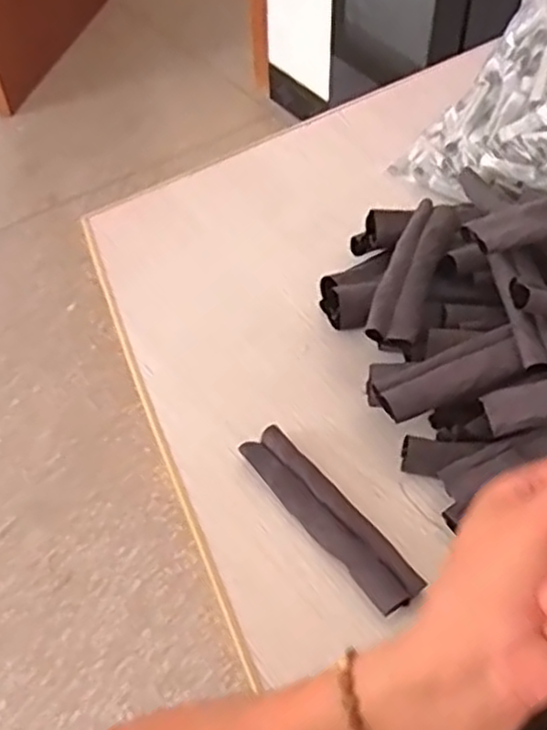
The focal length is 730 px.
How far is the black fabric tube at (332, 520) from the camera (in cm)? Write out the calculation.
Opposite edges: (258, 440), (409, 603)
Real size ~ 14.6 cm
Size in the image = sqrt((409 - 258)**2 + (603 - 440)**2) = 222 px
Distance = focal length * real size / size in the image = 730 * 14.6 / 222 = 48.0 cm
